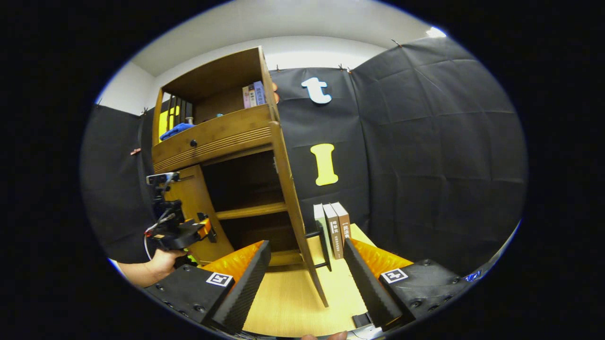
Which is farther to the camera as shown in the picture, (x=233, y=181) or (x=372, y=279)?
(x=233, y=181)

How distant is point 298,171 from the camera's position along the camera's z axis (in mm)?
1034

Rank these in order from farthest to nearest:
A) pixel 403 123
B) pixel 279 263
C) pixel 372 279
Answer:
pixel 403 123 > pixel 279 263 > pixel 372 279

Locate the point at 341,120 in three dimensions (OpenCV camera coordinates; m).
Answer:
(0.289, -0.462, 1.059)

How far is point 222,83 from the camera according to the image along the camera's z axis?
0.650 metres

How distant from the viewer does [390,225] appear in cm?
92.9

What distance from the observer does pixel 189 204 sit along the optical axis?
0.436 meters

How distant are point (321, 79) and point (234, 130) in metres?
1.015

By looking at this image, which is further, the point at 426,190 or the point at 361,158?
the point at 361,158

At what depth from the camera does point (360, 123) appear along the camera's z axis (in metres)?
1.086

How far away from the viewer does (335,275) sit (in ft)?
1.569

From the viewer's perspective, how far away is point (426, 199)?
65.4 centimetres

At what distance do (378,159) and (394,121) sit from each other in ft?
1.117

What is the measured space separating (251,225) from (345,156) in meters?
0.851

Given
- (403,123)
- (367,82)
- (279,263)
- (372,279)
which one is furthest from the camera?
(367,82)

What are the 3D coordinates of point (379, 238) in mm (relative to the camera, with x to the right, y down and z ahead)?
(626, 602, 1023)

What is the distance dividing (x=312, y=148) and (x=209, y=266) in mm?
1010

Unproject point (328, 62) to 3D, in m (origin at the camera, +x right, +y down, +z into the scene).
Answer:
(0.228, -1.169, 1.018)

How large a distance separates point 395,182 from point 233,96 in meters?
1.227

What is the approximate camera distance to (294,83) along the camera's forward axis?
1.003 m

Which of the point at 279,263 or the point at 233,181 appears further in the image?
the point at 233,181

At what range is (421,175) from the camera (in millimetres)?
681

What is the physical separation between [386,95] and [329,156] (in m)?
0.661
